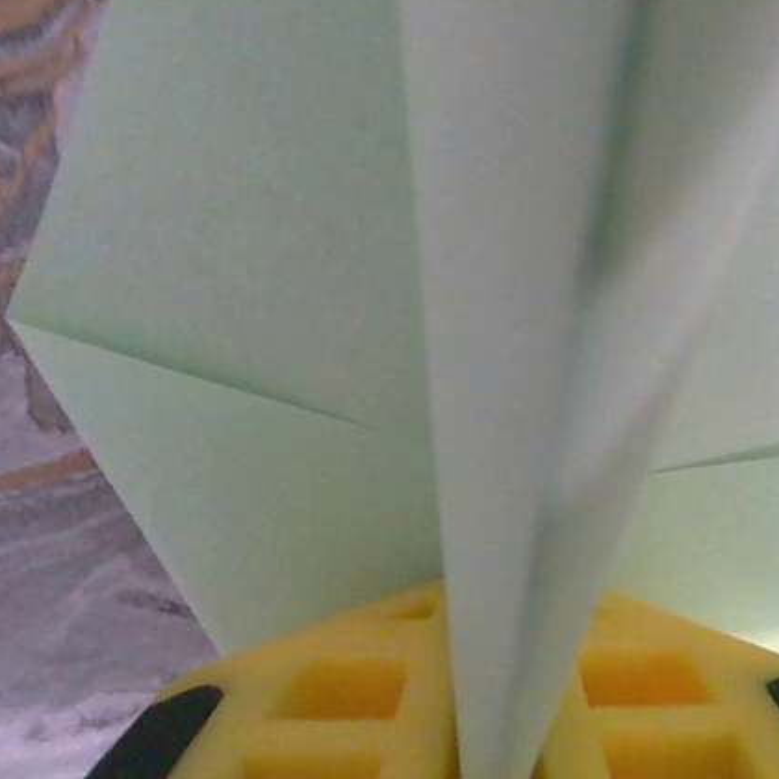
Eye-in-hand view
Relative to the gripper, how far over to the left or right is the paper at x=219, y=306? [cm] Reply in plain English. It comes to 2.6 cm left.
